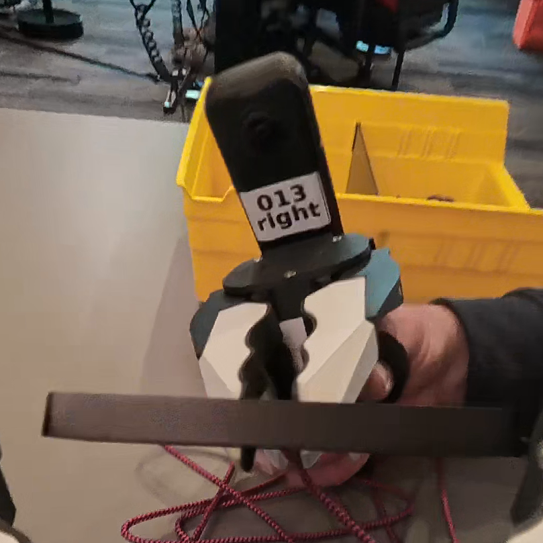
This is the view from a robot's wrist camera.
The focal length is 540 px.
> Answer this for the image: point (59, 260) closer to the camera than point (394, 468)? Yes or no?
No.
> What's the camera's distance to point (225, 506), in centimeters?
28.2 centimetres.
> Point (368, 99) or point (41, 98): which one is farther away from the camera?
Point (41, 98).
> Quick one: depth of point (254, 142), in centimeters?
26.3 centimetres.
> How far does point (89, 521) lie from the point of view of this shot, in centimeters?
27.0 centimetres.
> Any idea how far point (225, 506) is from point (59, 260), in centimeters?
28.4 centimetres.
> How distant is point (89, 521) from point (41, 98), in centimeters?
288.3 centimetres.
